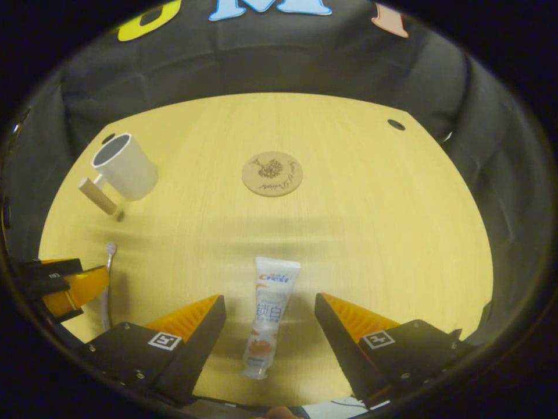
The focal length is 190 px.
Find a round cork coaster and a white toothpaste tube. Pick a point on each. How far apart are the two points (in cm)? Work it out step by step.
Round cork coaster: pixel (271, 170), depth ~ 29.6 cm
White toothpaste tube: pixel (276, 271), depth ~ 19.7 cm
Gap in the image plane ~ 15.2 cm
Depth gap = 29.6 - 19.7 = 9.9 cm
Total distance = sqrt(gap in the image plane**2 + depth gap**2) = sqrt(15.2**2 + 9.9**2) = 18.1 cm
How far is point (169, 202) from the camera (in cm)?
26.7
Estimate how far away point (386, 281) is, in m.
0.205
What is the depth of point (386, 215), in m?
0.255
